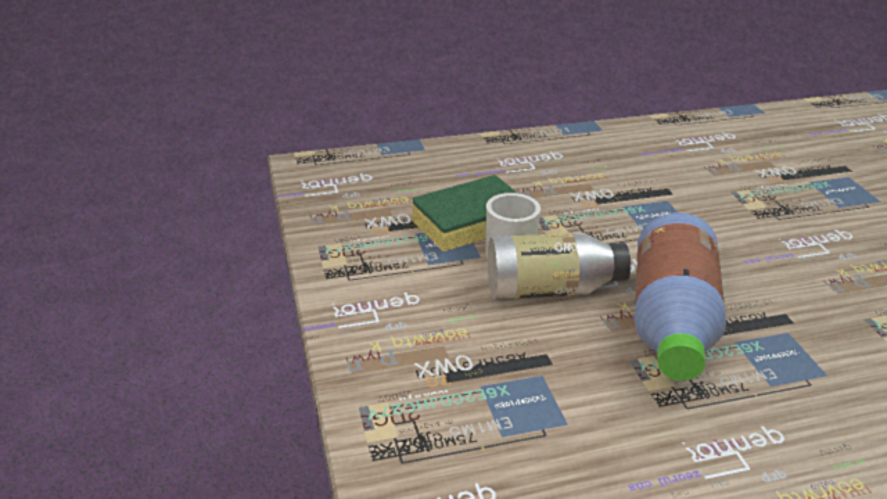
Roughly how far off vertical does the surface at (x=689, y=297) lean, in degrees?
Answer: 58°
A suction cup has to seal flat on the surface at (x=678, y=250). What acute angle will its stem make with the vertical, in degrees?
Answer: 10°
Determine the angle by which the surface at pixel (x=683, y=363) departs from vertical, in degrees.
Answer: 0°
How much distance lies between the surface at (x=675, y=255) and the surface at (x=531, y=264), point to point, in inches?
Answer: 4 inches
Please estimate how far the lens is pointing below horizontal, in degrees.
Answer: 34°
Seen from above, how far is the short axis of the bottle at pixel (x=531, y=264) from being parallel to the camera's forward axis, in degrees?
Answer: 6°
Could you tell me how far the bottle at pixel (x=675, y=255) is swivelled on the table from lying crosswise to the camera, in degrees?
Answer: 78°
